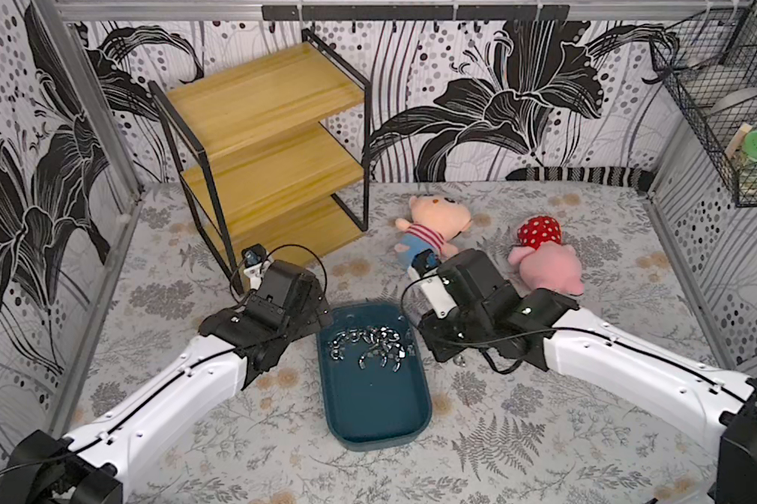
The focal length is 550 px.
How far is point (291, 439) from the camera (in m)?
0.881
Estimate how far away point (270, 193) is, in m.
0.991
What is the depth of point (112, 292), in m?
1.069
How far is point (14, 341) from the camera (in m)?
0.867
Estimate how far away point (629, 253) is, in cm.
111.9
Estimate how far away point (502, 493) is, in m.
0.826
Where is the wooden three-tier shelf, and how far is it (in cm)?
(273, 150), 107.1 cm
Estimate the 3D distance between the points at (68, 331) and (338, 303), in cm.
50.4
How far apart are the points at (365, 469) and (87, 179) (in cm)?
76.7
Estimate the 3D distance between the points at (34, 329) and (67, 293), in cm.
11.6
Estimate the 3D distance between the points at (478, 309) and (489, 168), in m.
0.668
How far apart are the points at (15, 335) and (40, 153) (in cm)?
30.2
